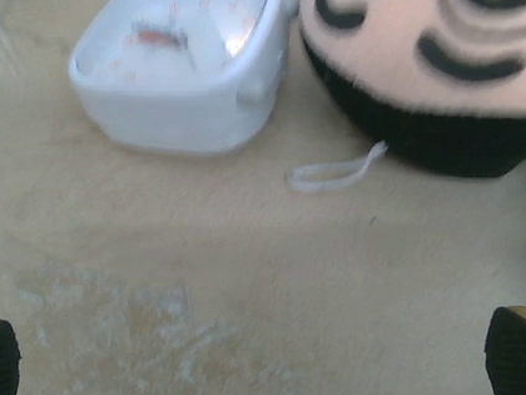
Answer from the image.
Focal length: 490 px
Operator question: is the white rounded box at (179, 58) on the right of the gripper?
no
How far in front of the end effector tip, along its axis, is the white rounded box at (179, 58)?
0.144 m
